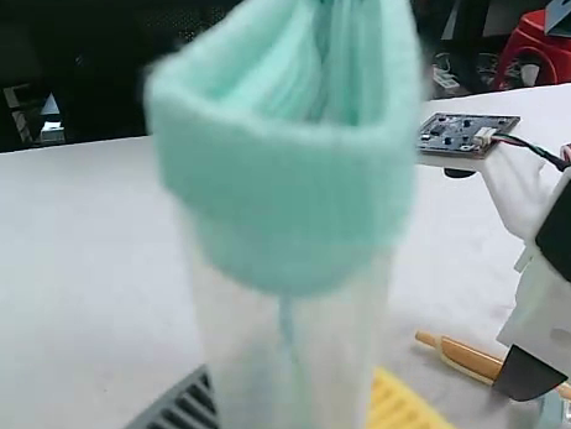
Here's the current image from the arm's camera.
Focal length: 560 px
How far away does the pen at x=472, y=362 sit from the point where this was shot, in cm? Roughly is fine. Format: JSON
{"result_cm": 28}

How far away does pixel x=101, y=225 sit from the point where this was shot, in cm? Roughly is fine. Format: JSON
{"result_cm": 39}

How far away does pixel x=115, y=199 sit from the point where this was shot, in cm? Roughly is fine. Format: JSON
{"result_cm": 41}

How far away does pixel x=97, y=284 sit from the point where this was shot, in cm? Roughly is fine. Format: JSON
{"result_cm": 34}

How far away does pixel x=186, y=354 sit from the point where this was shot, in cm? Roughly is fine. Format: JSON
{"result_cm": 30}

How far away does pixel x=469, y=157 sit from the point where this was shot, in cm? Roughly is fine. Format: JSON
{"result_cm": 24}

